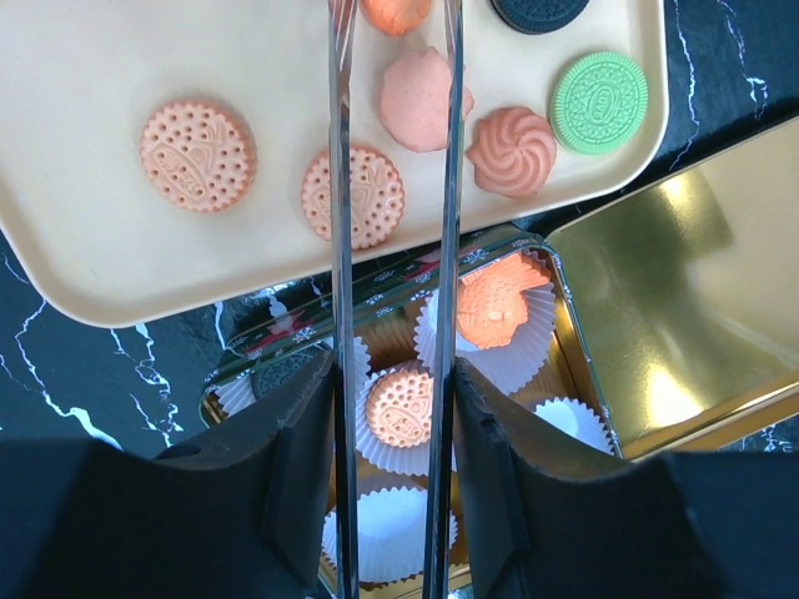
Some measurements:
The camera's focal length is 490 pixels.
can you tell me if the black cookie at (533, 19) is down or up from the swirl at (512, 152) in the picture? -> up
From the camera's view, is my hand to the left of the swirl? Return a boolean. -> True
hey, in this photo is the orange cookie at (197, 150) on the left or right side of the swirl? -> left
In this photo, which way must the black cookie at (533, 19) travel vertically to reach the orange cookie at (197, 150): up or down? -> down
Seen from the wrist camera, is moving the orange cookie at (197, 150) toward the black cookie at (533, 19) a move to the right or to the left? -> right
